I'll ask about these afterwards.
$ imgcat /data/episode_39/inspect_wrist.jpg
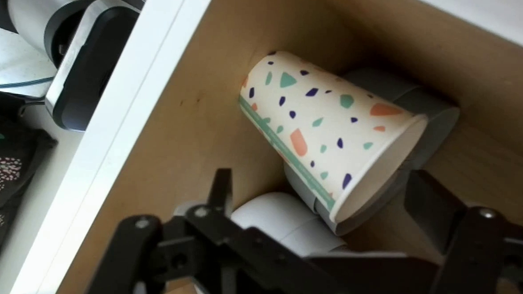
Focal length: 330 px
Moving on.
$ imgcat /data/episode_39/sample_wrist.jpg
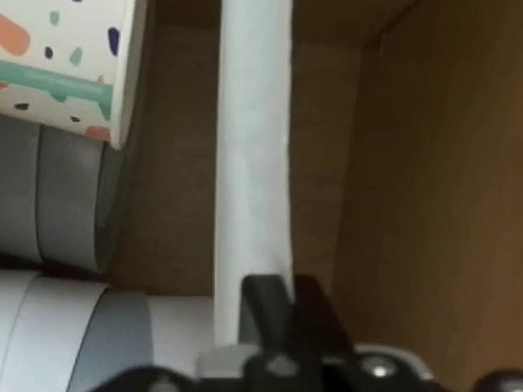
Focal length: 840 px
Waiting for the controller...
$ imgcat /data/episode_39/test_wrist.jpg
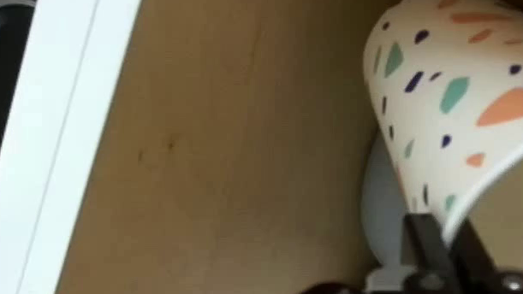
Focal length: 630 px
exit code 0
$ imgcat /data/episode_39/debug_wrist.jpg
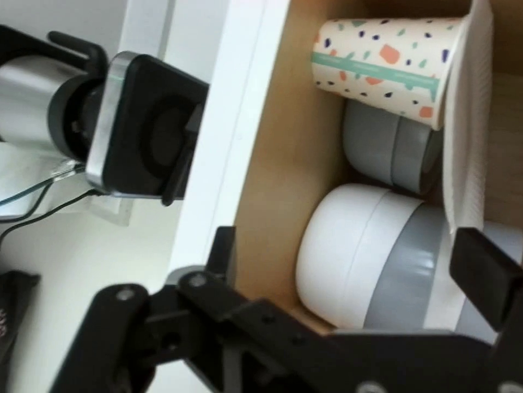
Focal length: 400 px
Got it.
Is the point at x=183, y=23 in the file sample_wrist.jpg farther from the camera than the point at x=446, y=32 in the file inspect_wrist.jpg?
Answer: yes
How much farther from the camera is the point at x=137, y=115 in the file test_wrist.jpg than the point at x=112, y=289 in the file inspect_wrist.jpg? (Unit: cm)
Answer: 13.8 centimeters
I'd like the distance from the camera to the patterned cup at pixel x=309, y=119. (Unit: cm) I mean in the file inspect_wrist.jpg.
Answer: 20.3 centimeters
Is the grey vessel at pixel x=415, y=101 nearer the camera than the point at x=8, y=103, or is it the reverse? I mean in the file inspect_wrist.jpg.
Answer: the grey vessel at pixel x=415, y=101
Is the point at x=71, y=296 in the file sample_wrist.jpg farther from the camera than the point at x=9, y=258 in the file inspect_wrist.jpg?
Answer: no
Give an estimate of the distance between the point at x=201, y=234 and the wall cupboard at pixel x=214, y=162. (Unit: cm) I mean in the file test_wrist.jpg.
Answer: 3.6 centimeters
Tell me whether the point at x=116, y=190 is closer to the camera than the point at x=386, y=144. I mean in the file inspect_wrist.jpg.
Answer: no
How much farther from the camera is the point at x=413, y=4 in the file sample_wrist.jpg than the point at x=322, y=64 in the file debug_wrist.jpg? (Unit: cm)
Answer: 15.1 centimeters
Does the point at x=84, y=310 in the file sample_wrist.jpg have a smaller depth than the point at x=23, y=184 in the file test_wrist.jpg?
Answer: no
